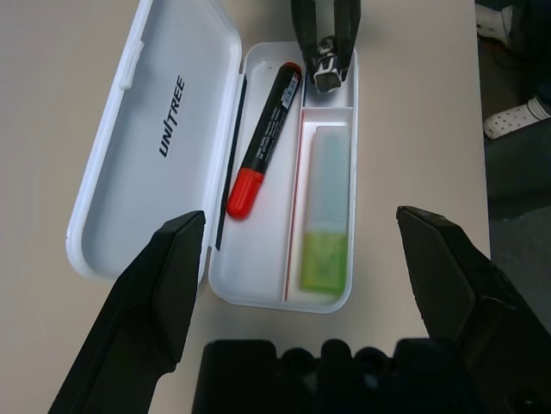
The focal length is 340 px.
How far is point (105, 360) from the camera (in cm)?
6.7
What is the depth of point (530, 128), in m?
0.38
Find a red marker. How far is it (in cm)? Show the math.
Location: (253, 168)
Opposite edges: (253, 136), (274, 145)
Apparent span = √((274 − 253)² + (145 − 136)²) = 23 px
Physical span ≈ 1.6 cm
Depth = focal length × physical span ÷ apparent span = 340 × 1.6 ÷ 23 = 23.7 cm
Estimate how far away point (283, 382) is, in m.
0.06
